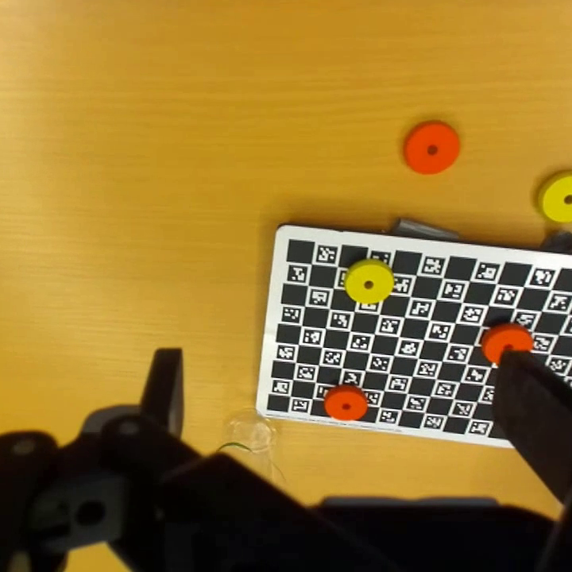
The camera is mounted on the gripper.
In image terms, which way, left or right, should the gripper shift to go from the yellow disc at pixel (x=368, y=276) over to the orange pierced disc at pixel (x=509, y=336)?
right
With the photo rotated by two full turns, is the yellow disc at pixel (x=368, y=276) to the left or right of the orange pierced disc at pixel (x=509, y=336)?
left
